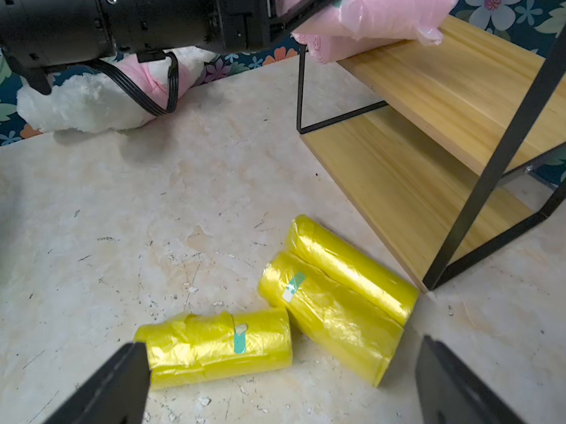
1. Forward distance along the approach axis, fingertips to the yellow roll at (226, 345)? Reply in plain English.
132 mm more.
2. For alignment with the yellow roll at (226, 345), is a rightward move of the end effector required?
No
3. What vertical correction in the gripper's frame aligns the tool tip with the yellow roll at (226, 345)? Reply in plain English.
Shift 169 mm down.
